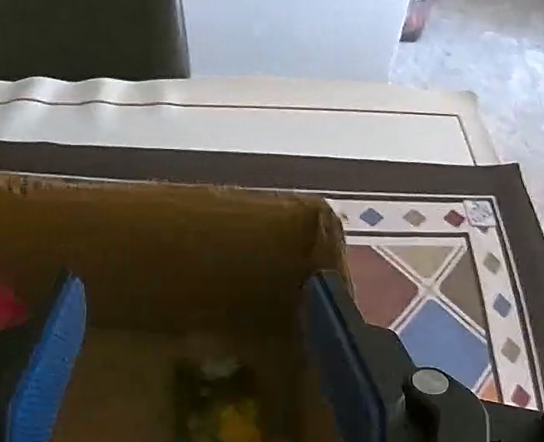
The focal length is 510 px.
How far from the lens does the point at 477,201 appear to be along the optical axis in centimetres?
41.9

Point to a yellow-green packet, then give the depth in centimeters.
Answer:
(229, 419), 25.8 centimeters

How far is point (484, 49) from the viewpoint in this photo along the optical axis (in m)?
1.80

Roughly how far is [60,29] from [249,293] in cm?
35.7

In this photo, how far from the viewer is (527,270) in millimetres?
379

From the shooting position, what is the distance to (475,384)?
1.068 feet

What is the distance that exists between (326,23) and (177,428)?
1186mm

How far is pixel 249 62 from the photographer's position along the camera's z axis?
53.83 inches

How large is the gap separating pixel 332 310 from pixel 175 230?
13.7cm

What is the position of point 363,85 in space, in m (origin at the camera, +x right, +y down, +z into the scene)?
(0.093, -0.132, 0.495)

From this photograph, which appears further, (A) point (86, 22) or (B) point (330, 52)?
(B) point (330, 52)

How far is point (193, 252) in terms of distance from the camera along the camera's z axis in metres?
0.24

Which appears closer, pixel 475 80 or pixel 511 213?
pixel 511 213

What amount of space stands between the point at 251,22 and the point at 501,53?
1110mm

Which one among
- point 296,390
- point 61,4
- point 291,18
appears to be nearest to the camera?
point 296,390

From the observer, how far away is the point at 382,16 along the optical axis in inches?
49.45

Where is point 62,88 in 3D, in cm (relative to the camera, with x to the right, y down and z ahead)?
(-20.1, -12.6, 45.5)

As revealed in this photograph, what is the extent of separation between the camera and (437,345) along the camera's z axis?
0.34m
